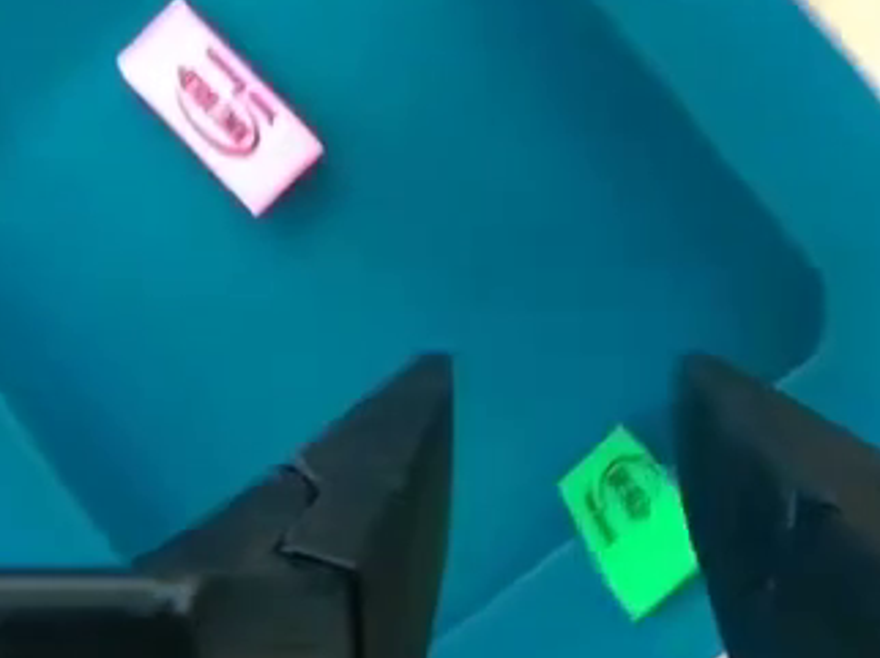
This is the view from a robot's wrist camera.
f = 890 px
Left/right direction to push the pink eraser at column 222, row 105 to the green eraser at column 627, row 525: right.
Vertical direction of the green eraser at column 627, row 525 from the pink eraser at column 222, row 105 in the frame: down
